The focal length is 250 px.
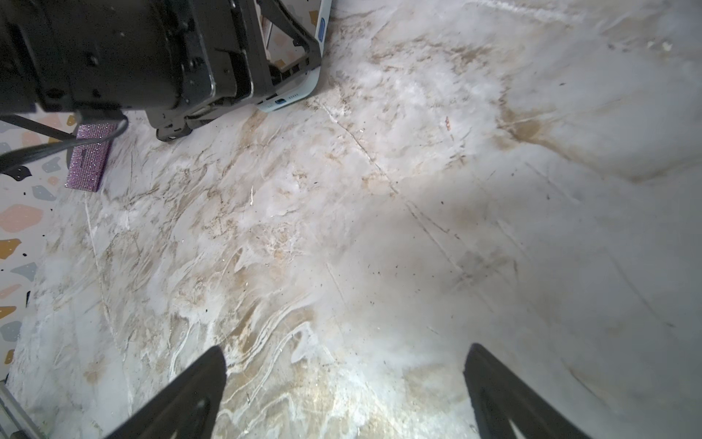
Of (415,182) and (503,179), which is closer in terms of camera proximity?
(503,179)

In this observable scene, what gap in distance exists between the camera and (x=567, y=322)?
11.6cm

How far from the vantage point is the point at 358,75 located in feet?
0.661

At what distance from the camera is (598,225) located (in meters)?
0.117

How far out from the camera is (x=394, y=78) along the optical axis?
185 mm

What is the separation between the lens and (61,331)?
1.281 ft

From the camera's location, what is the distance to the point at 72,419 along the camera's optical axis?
0.323 m

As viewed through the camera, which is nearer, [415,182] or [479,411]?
[479,411]

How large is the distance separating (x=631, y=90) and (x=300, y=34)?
192 mm

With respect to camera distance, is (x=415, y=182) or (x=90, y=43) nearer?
(x=90, y=43)

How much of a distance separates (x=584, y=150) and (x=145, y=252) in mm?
423

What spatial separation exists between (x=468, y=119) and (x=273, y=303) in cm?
18.8

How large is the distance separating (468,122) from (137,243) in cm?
40.0

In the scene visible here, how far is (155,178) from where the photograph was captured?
1.094 ft

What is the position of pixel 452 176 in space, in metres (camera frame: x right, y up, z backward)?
(0.065, 0.024, -0.153)

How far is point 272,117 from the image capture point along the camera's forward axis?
0.243 m

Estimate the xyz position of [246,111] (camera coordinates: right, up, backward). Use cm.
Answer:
(-10.8, 10.7, -26.5)

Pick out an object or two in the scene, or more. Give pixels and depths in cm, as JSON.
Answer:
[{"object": "pale blue case", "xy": [300, 95], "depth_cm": 22.0}]
